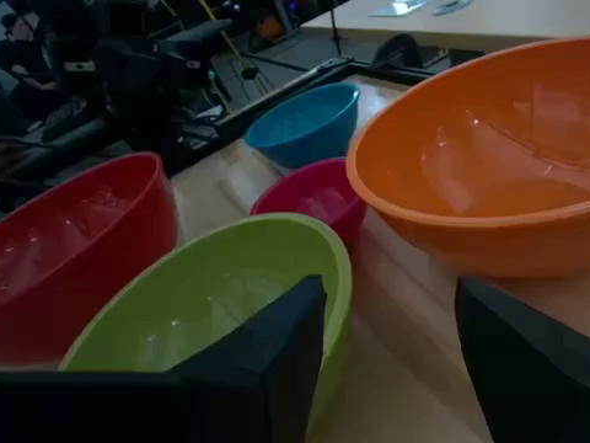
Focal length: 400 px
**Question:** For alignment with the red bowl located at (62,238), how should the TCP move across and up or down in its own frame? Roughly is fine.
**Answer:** The sideways and vertical offset from the gripper's axis to the red bowl located at (62,238) is 32 cm to the left and 11 cm down.

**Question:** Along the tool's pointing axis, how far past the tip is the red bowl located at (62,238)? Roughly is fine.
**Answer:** 29 cm ahead.

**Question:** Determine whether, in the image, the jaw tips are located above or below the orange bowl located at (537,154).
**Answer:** The jaw tips appear below the orange bowl located at (537,154) in the image.

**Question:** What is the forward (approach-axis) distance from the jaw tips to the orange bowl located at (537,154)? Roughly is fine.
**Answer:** Around 22 cm to go.

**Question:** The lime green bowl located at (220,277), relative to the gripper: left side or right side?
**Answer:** Left.

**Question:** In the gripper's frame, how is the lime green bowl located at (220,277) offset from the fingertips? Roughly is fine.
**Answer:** Move 11 cm to the left, 9 cm down and 17 cm forward.

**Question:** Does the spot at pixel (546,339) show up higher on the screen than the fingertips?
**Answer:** No.

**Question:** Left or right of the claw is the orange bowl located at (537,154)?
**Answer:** That's right.

